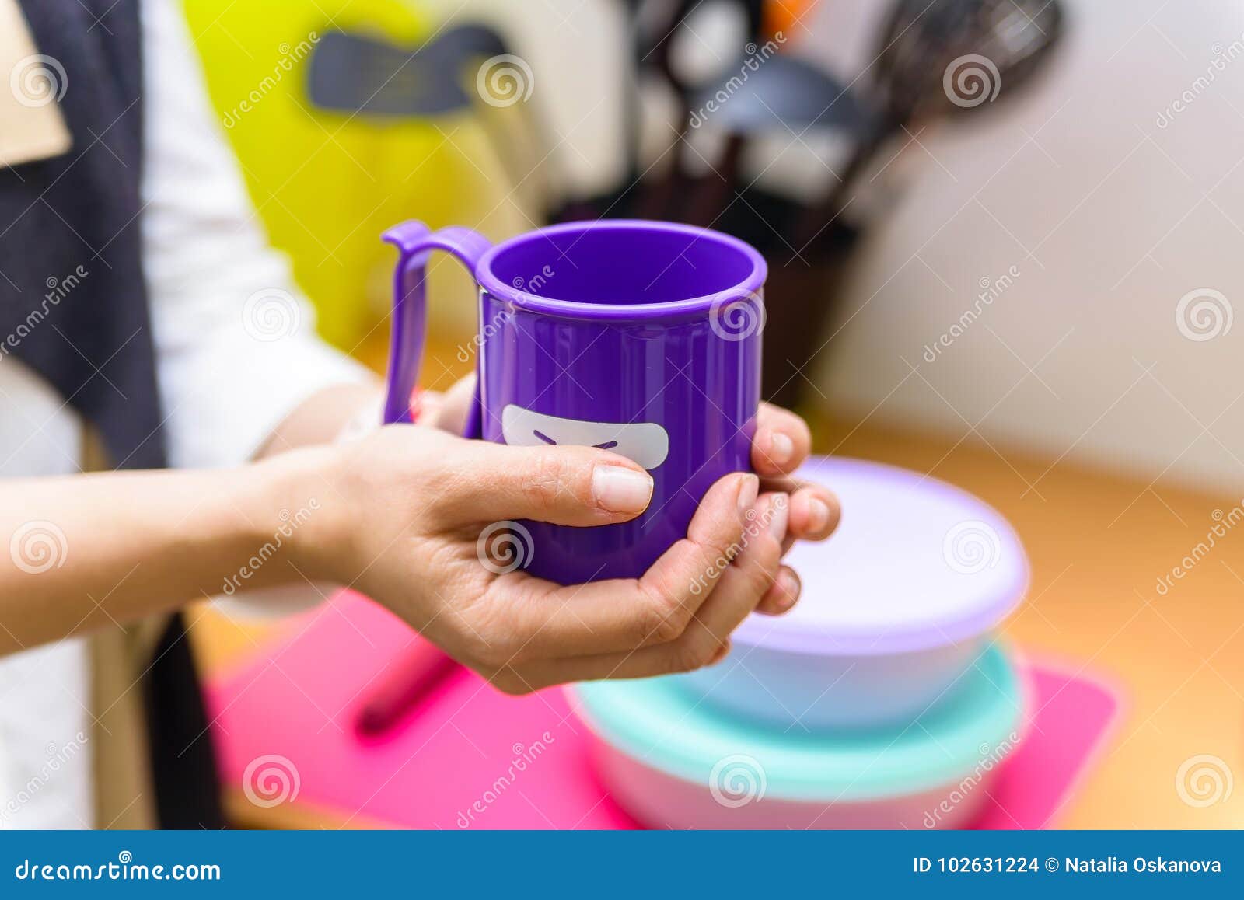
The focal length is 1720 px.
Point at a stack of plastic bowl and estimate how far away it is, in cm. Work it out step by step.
Pixel: (841, 679)
Edge pixels: (632, 813), (1024, 556)
Size in pixels = √((1024 − 632)² + (813 − 556)²) = 469 px
Actual size ≈ 17.1 cm
Depth = focal length × actual size ÷ size in pixels = 1720 × 17.1 ÷ 469 = 62.7 cm
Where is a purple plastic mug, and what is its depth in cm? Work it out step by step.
Pixel: (601, 366)
Edge pixels: (403, 224), (743, 470)
Size in pixels = √((743 − 403)² + (470 − 224)²) = 420 px
Actual size ≈ 12.6 cm
Depth = focal length × actual size ÷ size in pixels = 1720 × 12.6 ÷ 420 = 51.6 cm
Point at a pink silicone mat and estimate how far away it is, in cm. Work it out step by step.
Pixel: (518, 737)
Edge pixels: (213, 725), (1090, 762)
Size in pixels = √((1090 − 213)² + (762 − 725)²) = 878 px
Actual size ≈ 35.3 cm
Depth = focal length × actual size ÷ size in pixels = 1720 × 35.3 ÷ 878 = 69.2 cm
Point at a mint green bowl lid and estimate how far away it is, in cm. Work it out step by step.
Pixel: (814, 755)
Edge pixels: (597, 736), (1019, 736)
Size in pixels = 1019 − 597 = 422 px
Actual size ≈ 15.4 cm
Depth = focal length × actual size ÷ size in pixels = 1720 × 15.4 ÷ 422 = 62.8 cm
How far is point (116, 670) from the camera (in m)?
0.683
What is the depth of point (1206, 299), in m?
0.883
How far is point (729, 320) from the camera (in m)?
0.502
